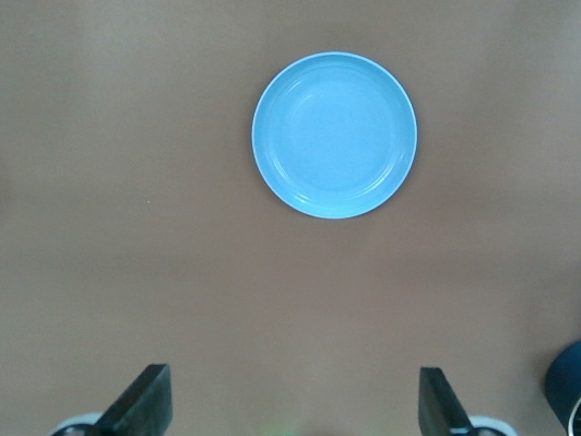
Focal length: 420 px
- the blue plate at x=335, y=122 vert. offset from the gripper axis, wrist cam: Up: 0.141 meters
- the blue plate at x=335, y=122 lateral offset from jaws: Right: 0.025 meters
- gripper approach offset of the blue plate at x=335, y=122: 0.378 meters
